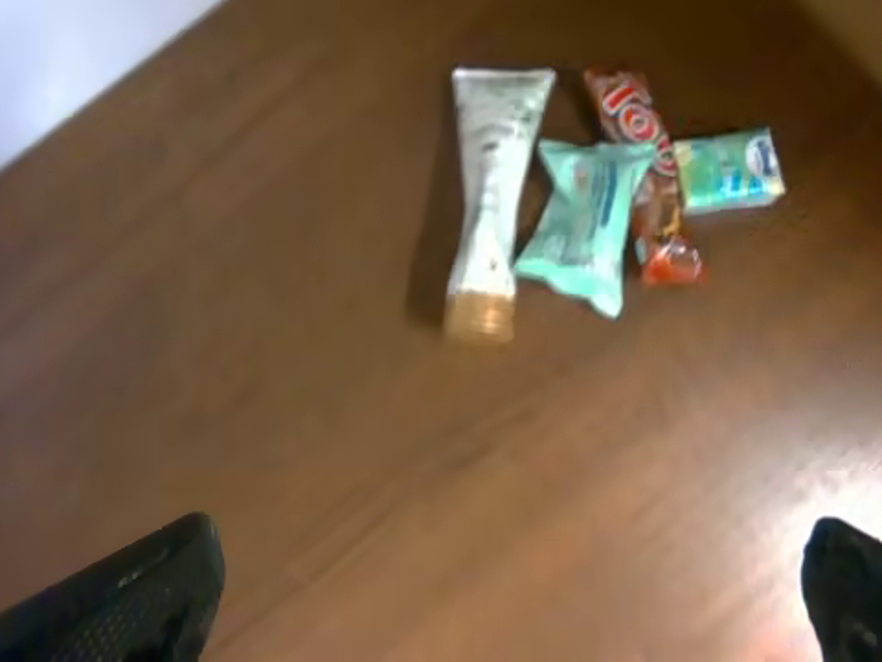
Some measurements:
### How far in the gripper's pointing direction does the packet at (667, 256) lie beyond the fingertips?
approximately 34.4 centimeters

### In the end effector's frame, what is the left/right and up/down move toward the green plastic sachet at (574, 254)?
4.3 centimeters right and 5.5 centimeters down

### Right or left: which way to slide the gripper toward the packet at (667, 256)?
right

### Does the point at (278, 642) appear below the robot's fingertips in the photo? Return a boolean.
true

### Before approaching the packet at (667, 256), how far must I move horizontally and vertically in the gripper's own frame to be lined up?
11.3 centimeters right and 6.1 centimeters down

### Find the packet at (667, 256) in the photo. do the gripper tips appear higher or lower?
lower

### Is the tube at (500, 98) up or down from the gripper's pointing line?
up

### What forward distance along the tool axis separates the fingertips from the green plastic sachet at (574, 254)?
approximately 33.0 centimeters

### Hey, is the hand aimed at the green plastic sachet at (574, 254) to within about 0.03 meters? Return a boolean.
false

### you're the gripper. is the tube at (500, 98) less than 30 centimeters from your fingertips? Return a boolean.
false

